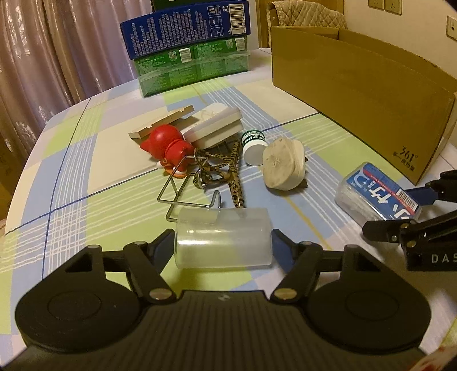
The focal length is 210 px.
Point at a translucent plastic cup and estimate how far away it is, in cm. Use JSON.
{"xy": [210, 237], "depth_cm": 14.4}
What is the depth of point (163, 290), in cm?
6.2
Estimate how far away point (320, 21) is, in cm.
58.7
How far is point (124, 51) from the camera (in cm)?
105.7
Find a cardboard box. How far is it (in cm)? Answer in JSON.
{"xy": [162, 30], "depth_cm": 33.9}
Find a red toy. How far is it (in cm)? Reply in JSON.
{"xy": [165, 143], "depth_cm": 24.2}
